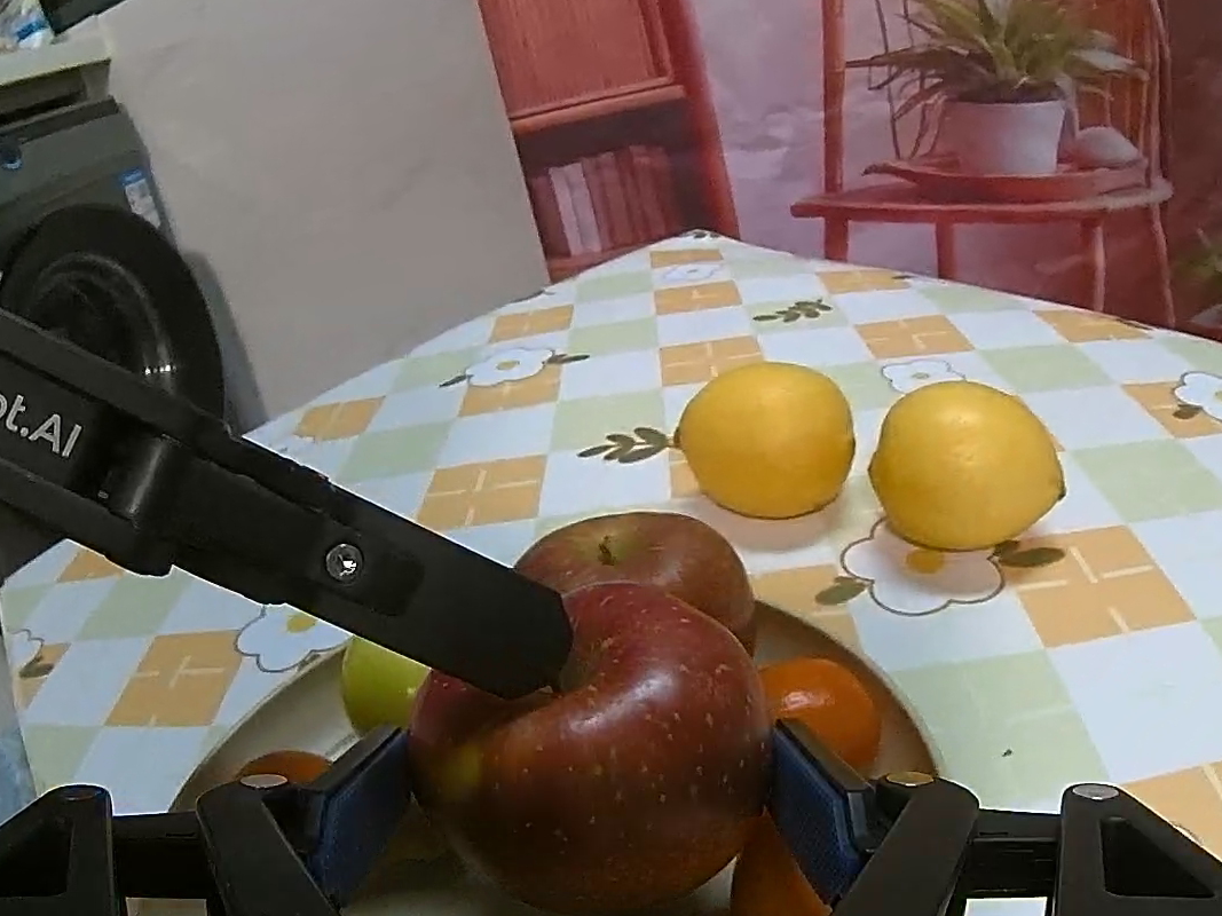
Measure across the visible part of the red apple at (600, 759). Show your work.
Actual size ≈ 5.4 cm
Endpoints: (456, 844), (756, 668)
Apparent size = √((756 − 456)² + (844 − 668)²) = 348 px
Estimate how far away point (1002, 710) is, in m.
0.211
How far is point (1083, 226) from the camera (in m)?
0.792
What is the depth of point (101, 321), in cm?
110.6
